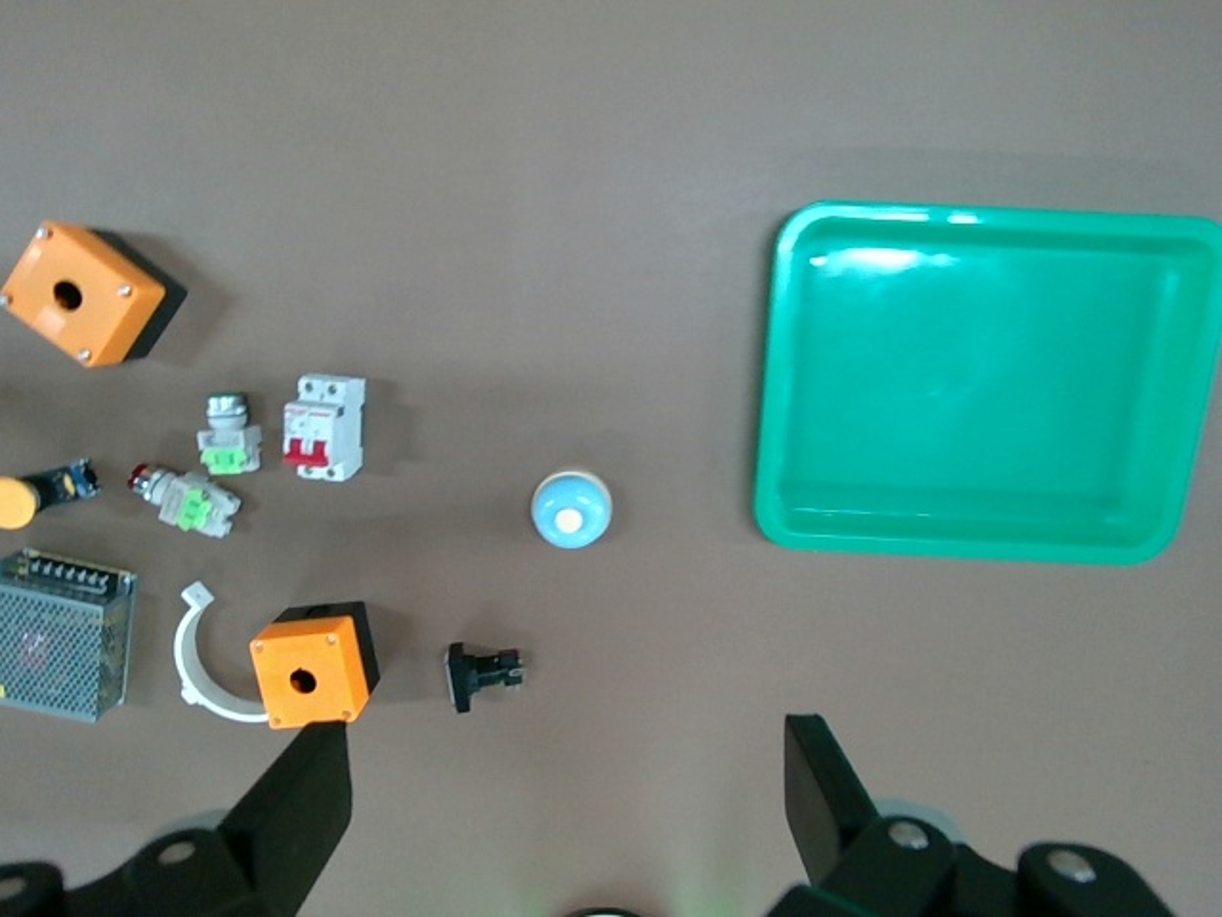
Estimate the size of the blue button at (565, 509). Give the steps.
Real size: about 6.3 cm
Opposite edges: (531, 509), (611, 509)
Size in the image = 611 - 531 = 80 px
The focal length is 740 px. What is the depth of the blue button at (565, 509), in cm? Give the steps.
Depth = focal length * real size / size in the image = 740 * 6.3 / 80 = 58.3 cm
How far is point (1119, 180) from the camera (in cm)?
54.2
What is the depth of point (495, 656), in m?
0.640
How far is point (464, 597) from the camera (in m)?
0.632
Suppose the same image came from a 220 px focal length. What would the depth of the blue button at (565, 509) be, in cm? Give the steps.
Depth = focal length * real size / size in the image = 220 * 6.3 / 80 = 17.3 cm
